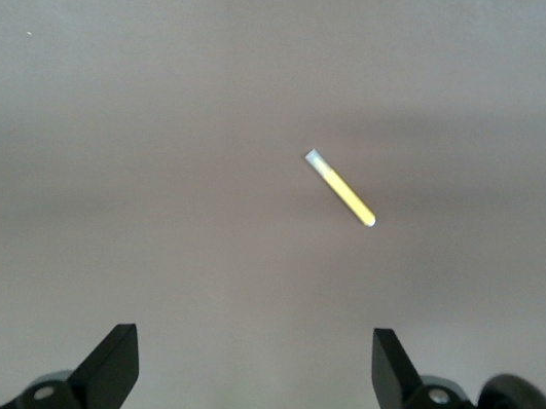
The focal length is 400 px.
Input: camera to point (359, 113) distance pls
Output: around 19.1 in
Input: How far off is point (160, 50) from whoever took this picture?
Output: around 17.7 in
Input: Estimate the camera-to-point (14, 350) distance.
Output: around 23.4 in
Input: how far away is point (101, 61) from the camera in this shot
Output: around 17.7 in
